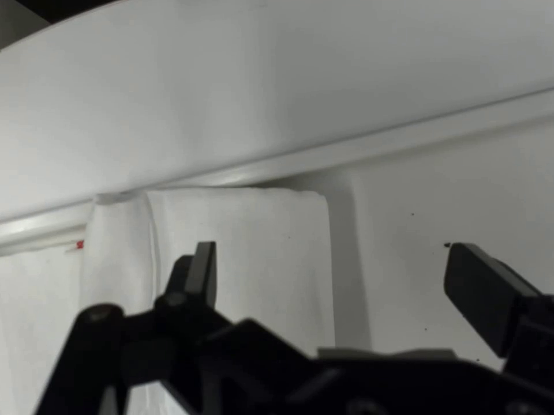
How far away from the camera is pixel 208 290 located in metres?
0.127

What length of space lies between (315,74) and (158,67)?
0.315ft

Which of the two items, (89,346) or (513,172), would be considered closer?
(89,346)

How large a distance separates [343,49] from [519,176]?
0.121 m

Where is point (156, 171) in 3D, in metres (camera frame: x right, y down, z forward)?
(-0.076, -0.023, 0.262)

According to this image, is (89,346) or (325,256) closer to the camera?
(89,346)

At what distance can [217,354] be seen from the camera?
91 mm

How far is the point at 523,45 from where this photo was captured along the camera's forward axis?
23.7 centimetres

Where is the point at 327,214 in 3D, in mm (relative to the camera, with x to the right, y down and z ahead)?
(29, 4, 250)

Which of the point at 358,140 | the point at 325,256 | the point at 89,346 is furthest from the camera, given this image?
the point at 325,256

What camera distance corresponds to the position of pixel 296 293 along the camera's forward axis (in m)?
0.254

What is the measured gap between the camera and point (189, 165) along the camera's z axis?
0.260 m

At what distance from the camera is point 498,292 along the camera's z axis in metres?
0.135

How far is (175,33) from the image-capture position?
0.256 m

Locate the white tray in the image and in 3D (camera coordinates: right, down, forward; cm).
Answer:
(515,173), at (13.1, -1.9, 24.3)

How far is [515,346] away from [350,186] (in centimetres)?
15.9

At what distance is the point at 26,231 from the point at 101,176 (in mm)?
57

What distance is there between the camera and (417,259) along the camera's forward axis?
0.815 ft
